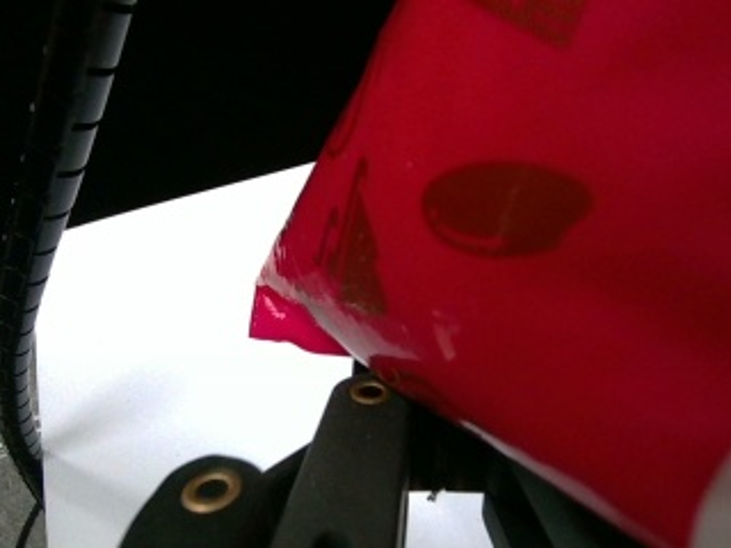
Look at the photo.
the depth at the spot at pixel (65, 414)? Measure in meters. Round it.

0.23 m.

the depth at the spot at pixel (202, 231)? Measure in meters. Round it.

0.35 m.

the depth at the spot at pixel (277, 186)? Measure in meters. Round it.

0.40 m.

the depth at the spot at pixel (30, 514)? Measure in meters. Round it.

0.91 m.

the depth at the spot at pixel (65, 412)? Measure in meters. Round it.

0.23 m.

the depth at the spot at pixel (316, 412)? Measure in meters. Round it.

0.22 m.

